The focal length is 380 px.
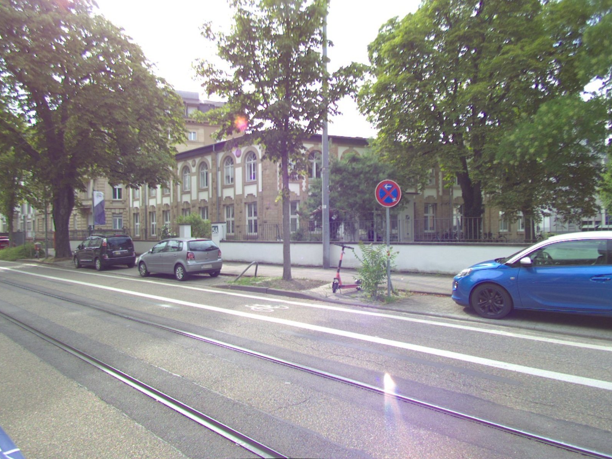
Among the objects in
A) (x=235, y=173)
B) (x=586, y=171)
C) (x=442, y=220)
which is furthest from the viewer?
(x=442, y=220)

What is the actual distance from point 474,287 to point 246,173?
21831mm

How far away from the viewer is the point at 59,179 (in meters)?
21.8

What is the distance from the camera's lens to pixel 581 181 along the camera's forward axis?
53.8 feet

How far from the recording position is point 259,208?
84.8ft

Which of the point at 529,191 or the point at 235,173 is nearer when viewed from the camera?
the point at 529,191

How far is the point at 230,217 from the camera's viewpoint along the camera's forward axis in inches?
1103

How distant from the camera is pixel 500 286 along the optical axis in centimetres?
680

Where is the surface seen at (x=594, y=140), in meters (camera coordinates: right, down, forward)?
(10.51, -3.16, 14.62)

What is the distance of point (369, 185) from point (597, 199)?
30.9 ft

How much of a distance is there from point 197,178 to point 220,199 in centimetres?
346

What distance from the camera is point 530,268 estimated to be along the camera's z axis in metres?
6.57

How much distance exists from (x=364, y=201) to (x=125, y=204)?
2758cm

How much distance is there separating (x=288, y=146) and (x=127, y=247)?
10812mm

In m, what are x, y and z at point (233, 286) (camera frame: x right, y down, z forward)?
(-2.11, 1.60, 10.88)

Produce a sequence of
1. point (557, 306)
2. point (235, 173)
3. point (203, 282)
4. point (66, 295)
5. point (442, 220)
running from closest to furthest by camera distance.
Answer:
point (557, 306)
point (66, 295)
point (203, 282)
point (235, 173)
point (442, 220)

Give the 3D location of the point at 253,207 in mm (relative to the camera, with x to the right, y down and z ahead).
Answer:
(-3751, -1523, 26595)

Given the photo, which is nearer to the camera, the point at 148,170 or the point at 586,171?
the point at 586,171

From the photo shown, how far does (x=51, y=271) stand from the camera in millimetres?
17604

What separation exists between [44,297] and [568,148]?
709 inches

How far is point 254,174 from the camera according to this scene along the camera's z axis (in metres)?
26.8

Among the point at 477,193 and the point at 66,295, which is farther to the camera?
the point at 477,193

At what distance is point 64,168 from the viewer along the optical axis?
21.0 m
